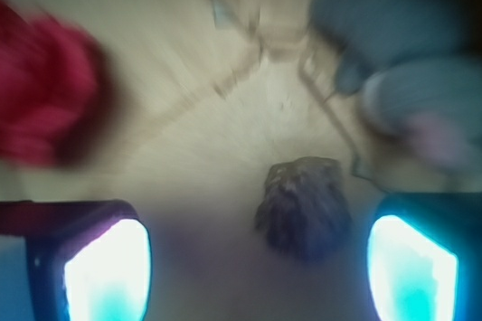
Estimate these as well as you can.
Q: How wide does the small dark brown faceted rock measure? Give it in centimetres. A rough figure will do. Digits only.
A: 3
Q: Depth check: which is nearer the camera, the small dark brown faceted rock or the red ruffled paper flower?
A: red ruffled paper flower
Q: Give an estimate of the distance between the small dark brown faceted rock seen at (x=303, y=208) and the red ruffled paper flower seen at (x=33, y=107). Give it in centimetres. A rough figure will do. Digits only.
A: 9
